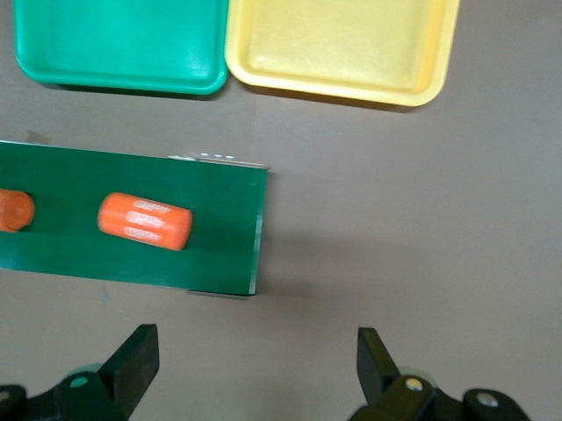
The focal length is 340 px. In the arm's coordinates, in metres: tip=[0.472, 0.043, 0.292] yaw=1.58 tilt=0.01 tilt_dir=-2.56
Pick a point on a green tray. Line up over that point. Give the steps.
Green tray: at (67, 181)
Where the gripper would land: (273, 232)
Offset right in the image ≈ -0.231 m
Offset up in the image ≈ 0.072 m
Image right, in the arm's axes = (cos(yaw), sin(yaw)) = (cos(1.58), sin(1.58)) = (-0.009, 1.000)
Image up, in the arm's axes = (-sin(yaw), cos(yaw)) = (-1.000, -0.009)
Move = offset right × image right + offset up × image up = -0.231 × (-0.009, 1.000) + 0.072 × (-1.000, -0.009) = (-0.070, -0.232) m
Target = tip + move = (0.472, 0.043) + (-0.070, -0.232) = (0.402, -0.189) m
Distance to move = √((-0.070)² + (-0.232)²) = 0.242 m
Lined up before moving (within 0.02 m)? 0.242 ≥ 0.02, so no
